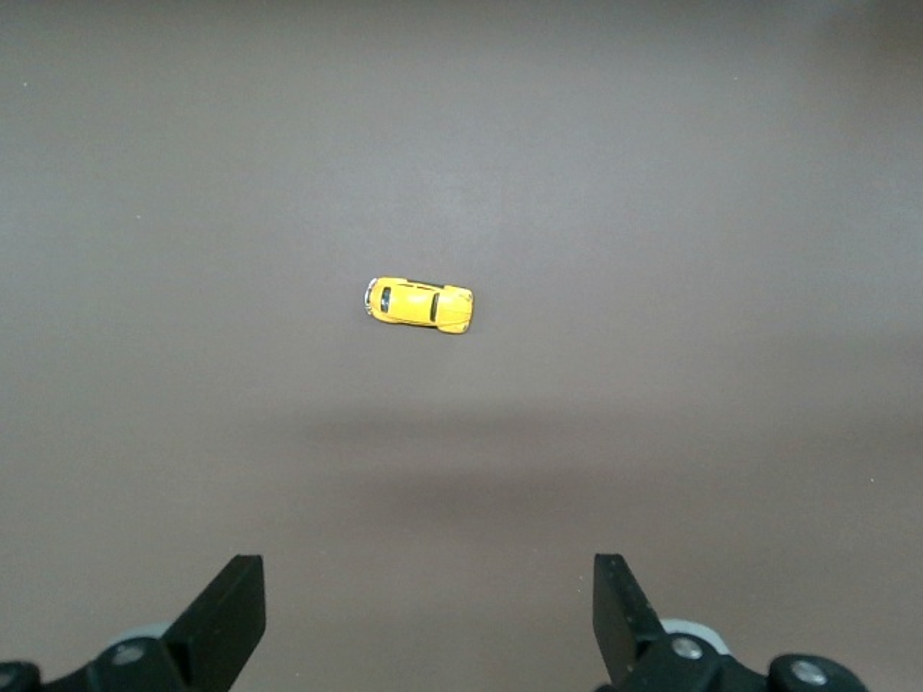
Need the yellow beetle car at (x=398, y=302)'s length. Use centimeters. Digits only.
11.1
